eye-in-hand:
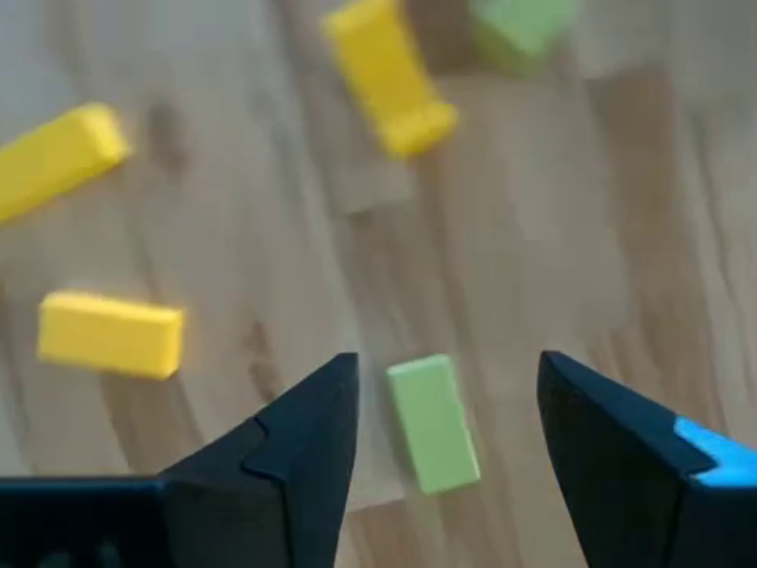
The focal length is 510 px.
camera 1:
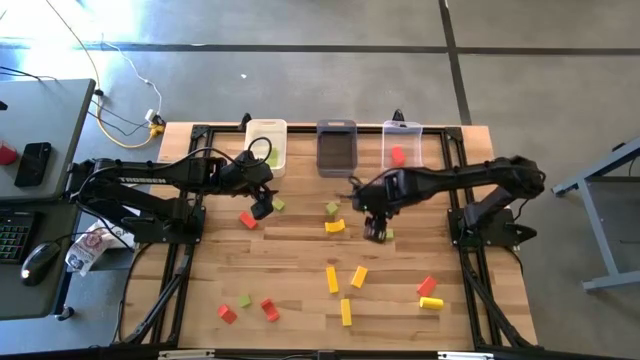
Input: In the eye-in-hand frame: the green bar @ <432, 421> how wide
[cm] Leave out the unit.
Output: 3.1
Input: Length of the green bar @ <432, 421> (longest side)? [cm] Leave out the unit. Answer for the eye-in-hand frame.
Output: 6.5
